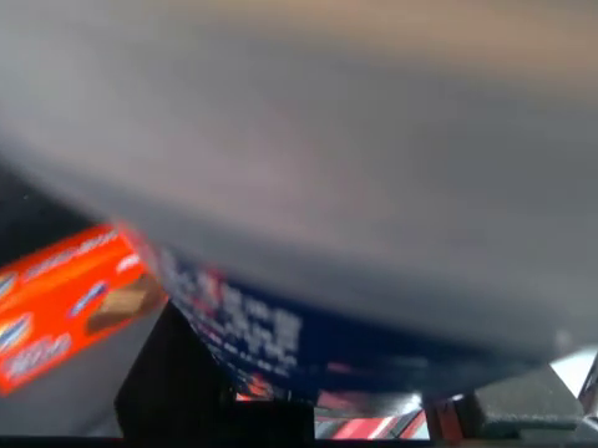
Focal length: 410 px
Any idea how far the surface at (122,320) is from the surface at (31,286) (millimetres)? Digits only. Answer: 104
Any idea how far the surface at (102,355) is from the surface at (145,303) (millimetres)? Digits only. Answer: 57
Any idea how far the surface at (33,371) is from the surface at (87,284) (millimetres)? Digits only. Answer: 100
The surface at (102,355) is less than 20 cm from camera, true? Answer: No.
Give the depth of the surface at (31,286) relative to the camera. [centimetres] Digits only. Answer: 28.2
